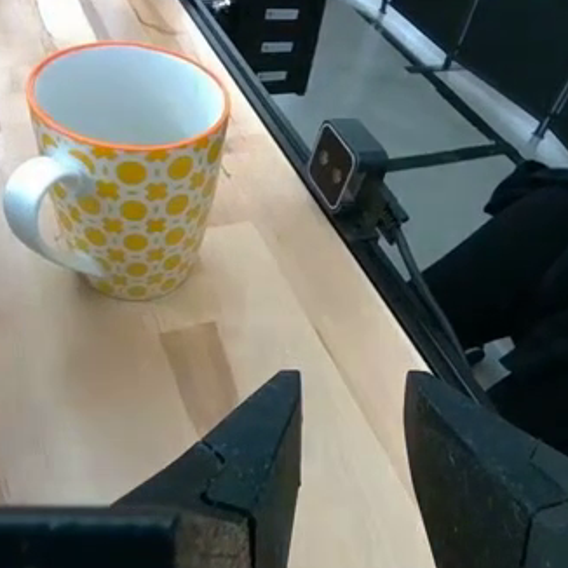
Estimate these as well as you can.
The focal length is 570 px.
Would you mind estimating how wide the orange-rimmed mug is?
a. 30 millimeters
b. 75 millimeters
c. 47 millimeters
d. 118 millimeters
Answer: b. 75 millimeters
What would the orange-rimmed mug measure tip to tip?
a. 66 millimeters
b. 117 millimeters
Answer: b. 117 millimeters
